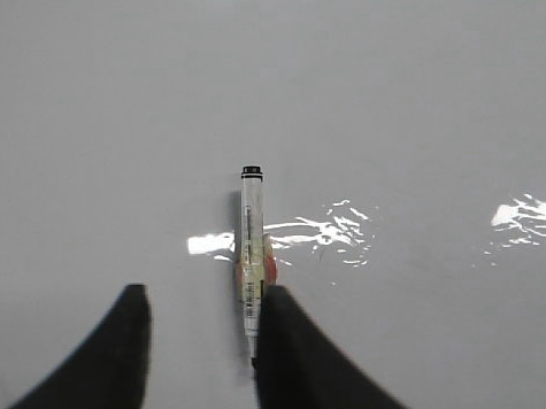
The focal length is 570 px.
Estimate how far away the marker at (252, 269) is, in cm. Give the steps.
Physical size ≈ 13.6 cm
Endpoints: (252, 166), (252, 362)
Apparent size = 362 - 166 = 196 px
Depth = focal length · physical size / apparent size = 570 · 13.6 / 196 = 39.6 cm
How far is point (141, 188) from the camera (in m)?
0.42
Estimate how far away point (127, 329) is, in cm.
9.2
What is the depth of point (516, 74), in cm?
45.8
